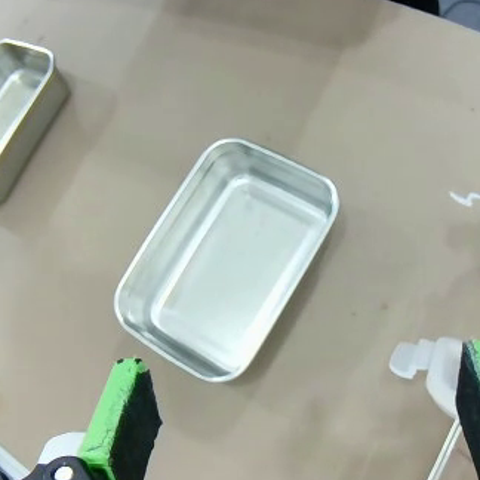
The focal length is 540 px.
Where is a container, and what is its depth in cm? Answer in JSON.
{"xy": [202, 294], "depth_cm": 46.8}
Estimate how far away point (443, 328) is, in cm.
43.0
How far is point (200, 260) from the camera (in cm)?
47.8
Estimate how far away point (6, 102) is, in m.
0.576
